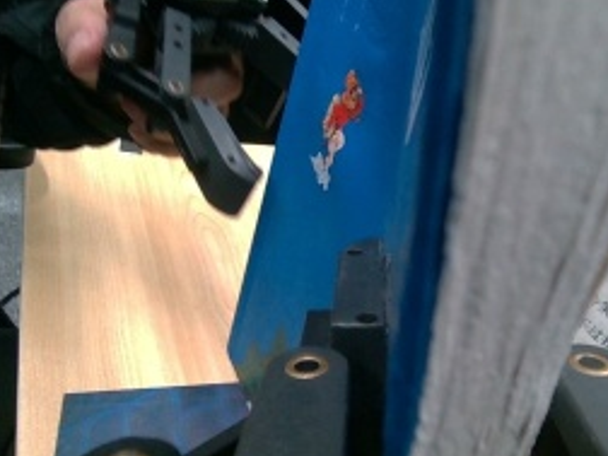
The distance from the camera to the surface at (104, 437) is 27.6 centimetres.
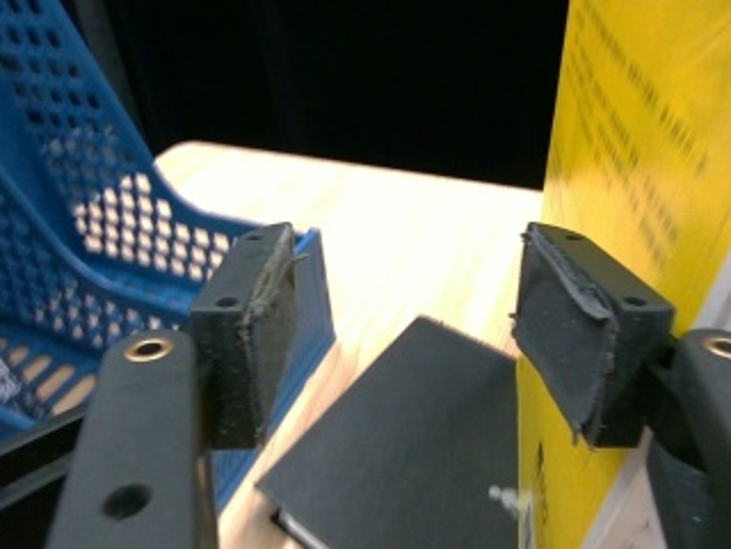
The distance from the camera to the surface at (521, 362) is 27.2 centimetres.
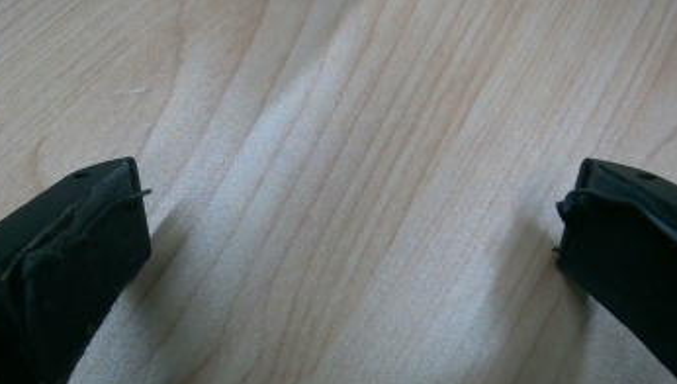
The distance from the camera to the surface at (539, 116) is 11.0 centimetres.
